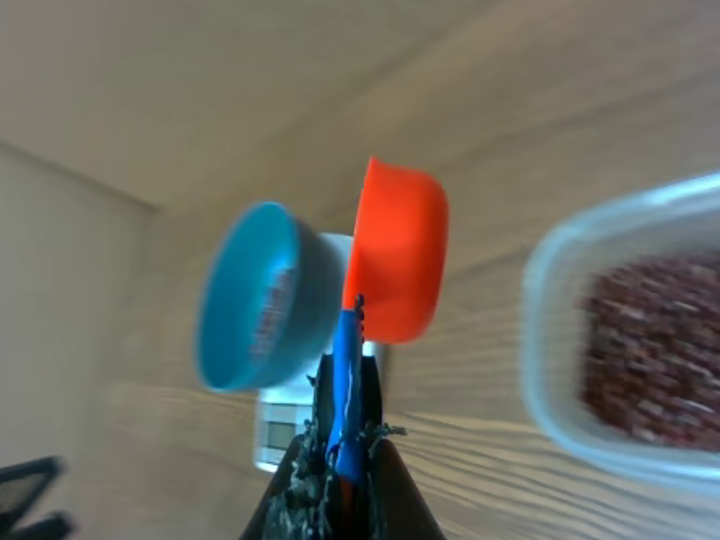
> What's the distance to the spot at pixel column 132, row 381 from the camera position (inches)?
36.4 in, roughly.
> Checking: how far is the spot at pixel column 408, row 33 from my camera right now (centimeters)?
Approximately 54.0 cm.
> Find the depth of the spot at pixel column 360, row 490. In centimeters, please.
The depth is 7.4 cm.
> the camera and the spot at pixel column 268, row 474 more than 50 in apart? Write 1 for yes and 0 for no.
0
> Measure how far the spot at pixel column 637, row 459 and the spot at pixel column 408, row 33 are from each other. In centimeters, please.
I get 46.6 cm.
